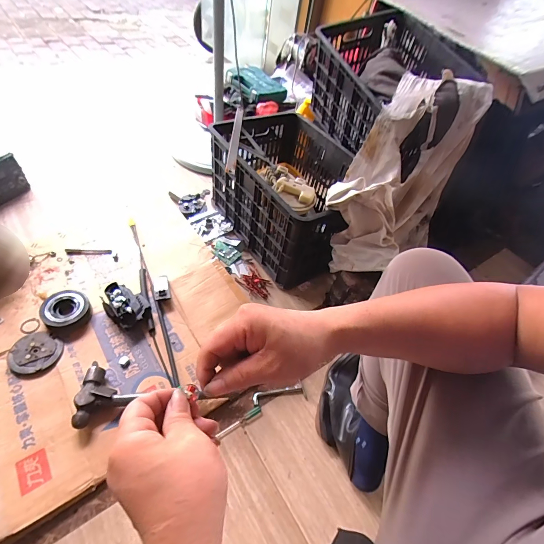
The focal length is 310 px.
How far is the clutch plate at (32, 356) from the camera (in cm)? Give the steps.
Edges: (8, 353), (62, 353)
Actual span ≈ 12.4 cm
Span in the image = 62 − 8 = 54 px
Depth = focal length × actual span ÷ span in the image = 310 × 12.4 ÷ 54 = 71.2 cm
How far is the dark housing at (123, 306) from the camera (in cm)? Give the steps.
Edges: (107, 286), (141, 320)
Actual span ≈ 12.3 cm
Span in the image = √((141 − 107)² + (320 − 286)²) = 48 px
Depth = focal length × actual span ÷ span in the image = 310 × 12.3 ÷ 48 = 79.4 cm
